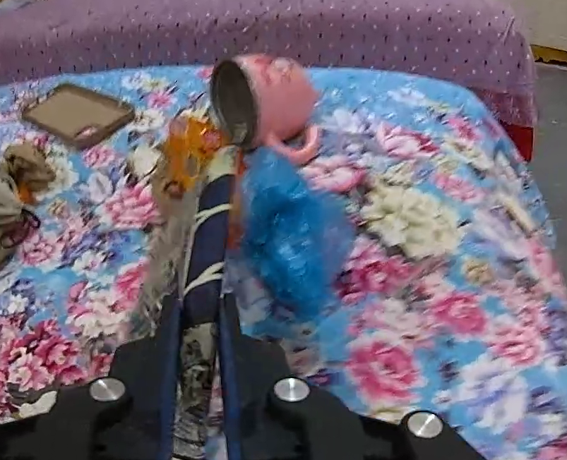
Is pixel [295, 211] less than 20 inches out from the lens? Yes
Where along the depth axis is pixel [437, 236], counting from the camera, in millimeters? 262 millimeters
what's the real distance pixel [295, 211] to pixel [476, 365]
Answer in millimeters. 123 millimeters
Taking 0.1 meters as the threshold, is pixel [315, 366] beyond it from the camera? Yes
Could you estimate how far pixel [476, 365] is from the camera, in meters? 0.193 meters
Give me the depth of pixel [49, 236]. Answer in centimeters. 27.4 centimeters
